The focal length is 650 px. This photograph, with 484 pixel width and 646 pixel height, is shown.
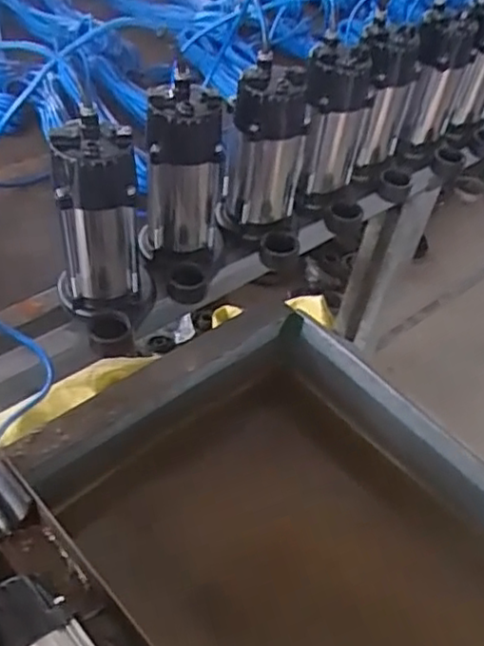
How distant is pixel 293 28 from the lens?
4.215 feet

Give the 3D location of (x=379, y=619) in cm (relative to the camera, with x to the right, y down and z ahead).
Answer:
(16.8, 36.2, 76.7)

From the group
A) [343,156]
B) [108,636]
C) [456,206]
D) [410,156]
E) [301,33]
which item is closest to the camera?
[108,636]

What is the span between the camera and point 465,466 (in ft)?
2.510

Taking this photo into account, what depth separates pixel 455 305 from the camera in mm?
1805

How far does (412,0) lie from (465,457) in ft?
2.786

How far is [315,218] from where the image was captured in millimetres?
989

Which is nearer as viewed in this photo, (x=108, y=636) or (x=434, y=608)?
(x=108, y=636)

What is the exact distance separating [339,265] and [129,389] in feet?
4.495

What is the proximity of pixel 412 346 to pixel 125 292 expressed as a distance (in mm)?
1088

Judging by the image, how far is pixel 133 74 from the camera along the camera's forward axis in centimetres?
118.2

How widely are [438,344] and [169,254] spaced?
1.100 m

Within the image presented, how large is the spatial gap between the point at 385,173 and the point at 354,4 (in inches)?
16.55

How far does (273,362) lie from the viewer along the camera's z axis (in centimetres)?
88.6

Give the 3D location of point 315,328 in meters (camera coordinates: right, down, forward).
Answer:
(0.098, 0.008, 0.867)

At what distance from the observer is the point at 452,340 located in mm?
1790

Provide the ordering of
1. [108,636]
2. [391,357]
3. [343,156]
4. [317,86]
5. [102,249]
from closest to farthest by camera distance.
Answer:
[108,636] → [102,249] → [317,86] → [343,156] → [391,357]

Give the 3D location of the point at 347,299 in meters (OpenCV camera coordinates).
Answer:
(0.235, -0.051, 1.448)

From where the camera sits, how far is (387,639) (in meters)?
0.756

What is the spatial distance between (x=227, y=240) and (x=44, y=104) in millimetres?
415

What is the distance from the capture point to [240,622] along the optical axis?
73.2 centimetres

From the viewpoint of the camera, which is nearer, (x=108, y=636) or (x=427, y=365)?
(x=108, y=636)

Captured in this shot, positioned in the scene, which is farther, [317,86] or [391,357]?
[391,357]
